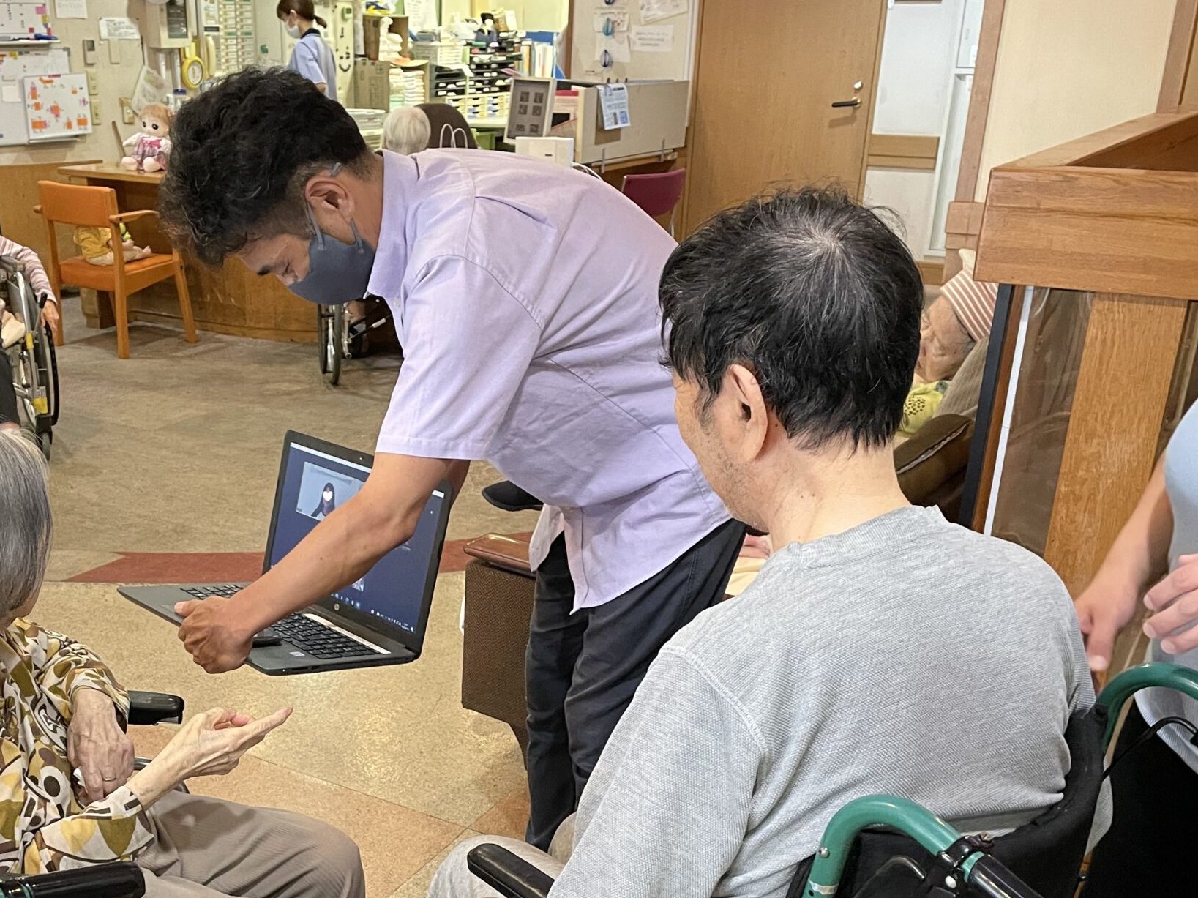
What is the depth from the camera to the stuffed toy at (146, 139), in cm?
737.1
